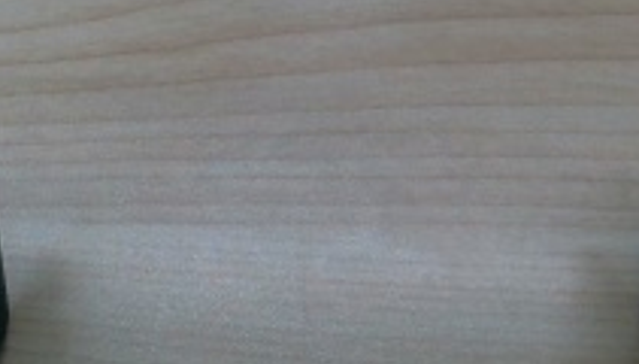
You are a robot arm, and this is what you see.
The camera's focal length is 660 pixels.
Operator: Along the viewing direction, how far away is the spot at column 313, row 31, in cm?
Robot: 11.9 cm
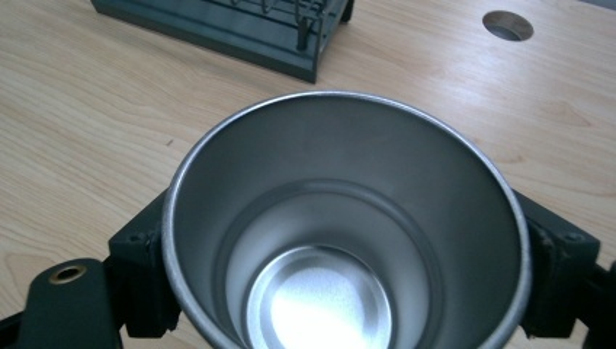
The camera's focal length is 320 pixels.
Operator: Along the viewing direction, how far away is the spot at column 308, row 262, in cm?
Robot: 12.3 cm
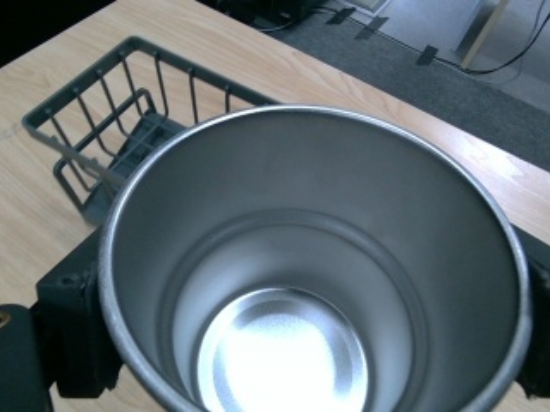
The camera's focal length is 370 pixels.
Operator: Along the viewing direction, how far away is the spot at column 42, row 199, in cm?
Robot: 28.3 cm
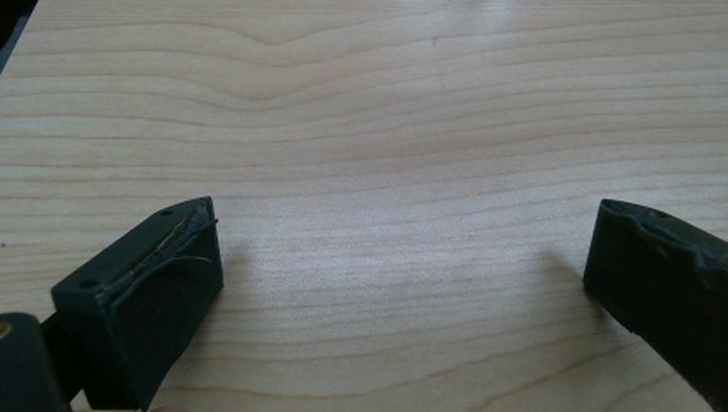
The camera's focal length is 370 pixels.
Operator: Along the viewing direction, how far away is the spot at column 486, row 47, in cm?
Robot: 12.9 cm
